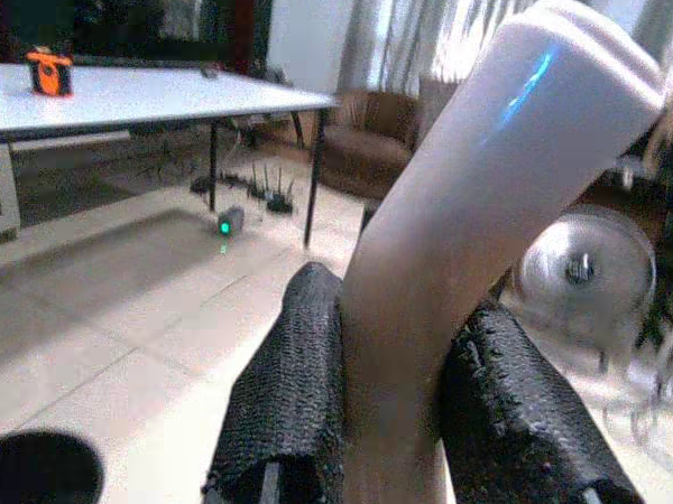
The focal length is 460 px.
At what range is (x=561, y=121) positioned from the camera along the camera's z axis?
63 mm

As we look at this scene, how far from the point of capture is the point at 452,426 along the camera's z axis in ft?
0.232

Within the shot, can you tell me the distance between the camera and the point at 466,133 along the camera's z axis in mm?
67

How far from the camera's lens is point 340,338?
74 millimetres

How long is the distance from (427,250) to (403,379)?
22 mm

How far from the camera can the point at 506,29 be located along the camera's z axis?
0.219 feet

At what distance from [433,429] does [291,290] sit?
0.117 ft

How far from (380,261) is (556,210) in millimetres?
28

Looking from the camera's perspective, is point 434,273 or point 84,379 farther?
point 84,379

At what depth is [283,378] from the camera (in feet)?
0.199

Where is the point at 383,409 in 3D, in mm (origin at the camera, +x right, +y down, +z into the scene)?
(8, 27, 77)

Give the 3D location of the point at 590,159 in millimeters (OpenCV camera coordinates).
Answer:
(37, -13, 66)

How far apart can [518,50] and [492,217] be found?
24 millimetres

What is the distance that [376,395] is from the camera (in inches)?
3.00

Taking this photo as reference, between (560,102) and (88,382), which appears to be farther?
(88,382)

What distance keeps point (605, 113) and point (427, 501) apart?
0.072 metres

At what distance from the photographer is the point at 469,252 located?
0.220 ft

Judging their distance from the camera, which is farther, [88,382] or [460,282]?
[88,382]

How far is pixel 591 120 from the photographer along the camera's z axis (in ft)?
0.208

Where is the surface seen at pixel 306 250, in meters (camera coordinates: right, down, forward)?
(-0.124, -0.006, 1.877)
